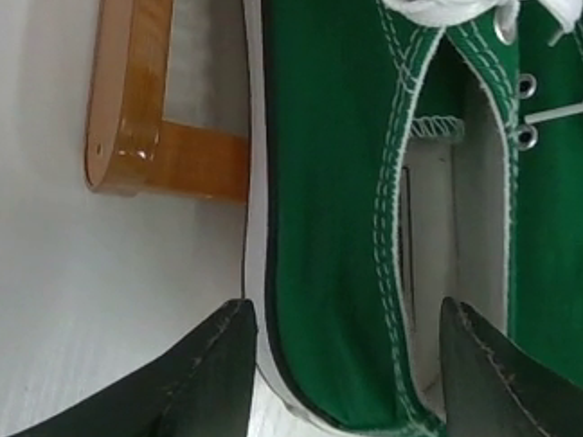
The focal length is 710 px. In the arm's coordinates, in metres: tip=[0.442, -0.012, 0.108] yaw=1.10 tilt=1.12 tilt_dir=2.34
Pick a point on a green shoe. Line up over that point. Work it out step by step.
Green shoe: pixel (337, 279)
Spot straight below the gripper: (283, 319)
Gap right in the picture ≈ 0.010 m
Gap up in the picture ≈ 0.009 m
Picture right, in the arm's axes = (cos(yaw), sin(yaw)) = (cos(1.10), sin(1.10)) = (0.454, 0.891)
Picture up, in the arm's axes = (-sin(yaw), cos(yaw)) = (-0.891, 0.454)
Move = gap right × picture right + gap up × picture up = 0.010 × (0.454, 0.891) + 0.009 × (-0.891, 0.454) = (-0.003, 0.013) m
New position = tip + move = (0.442, -0.012) + (-0.003, 0.013) = (0.439, 0.001) m
Length of the move = √((-0.003)² + 0.013²) = 0.013 m
Lined up before the move (within 0.02 m)? 0.013 < 0.02, so yes
